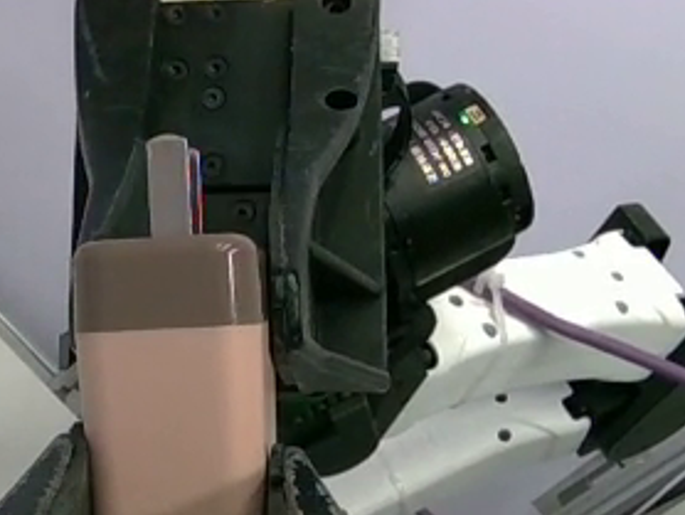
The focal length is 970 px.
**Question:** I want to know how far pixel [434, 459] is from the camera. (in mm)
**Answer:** I'd estimate 523 millimeters.

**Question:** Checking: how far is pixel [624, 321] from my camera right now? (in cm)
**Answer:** It's about 47.2 centimeters away.

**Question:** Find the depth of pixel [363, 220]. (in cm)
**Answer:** 23.0 centimeters from the camera.

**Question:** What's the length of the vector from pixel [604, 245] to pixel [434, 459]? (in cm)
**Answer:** The distance is about 14.1 centimeters.

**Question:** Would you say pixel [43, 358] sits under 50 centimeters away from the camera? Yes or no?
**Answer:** no

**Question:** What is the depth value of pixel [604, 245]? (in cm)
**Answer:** It's 50.5 centimeters away.

